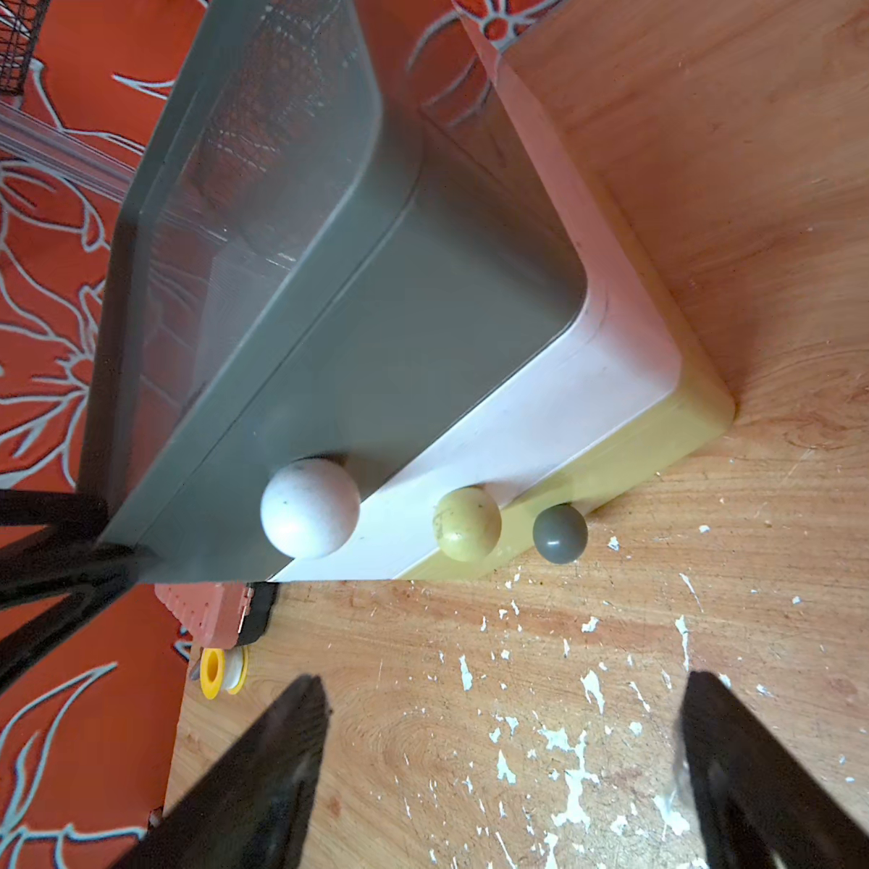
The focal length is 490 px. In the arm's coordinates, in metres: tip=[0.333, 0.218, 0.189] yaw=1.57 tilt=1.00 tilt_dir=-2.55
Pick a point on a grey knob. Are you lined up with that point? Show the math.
Grey knob: pixel (561, 526)
Where the gripper would land if lowered straight down: (765, 642)
Error right in the image ≈ -0.077 m
Error up in the image ≈ 0.049 m
Image right, in the arm's axes = (cos(yaw), sin(yaw)) = (cos(1.57), sin(1.57)) = (0.001, 1.000)
Image up, in the arm's axes = (-sin(yaw), cos(yaw)) = (-1.000, 0.001)
Move = error right × image right + error up × image up = -0.077 × (0.001, 1.000) + 0.049 × (-1.000, 0.001) = (-0.049, -0.077) m
Target = tip + move = (0.333, 0.218) + (-0.049, -0.077) = (0.284, 0.141) m
Distance to move = √((-0.049)² + (-0.077)²) = 0.091 m
Lined up (within 0.02 m)? 0.091 ≥ 0.02, so no
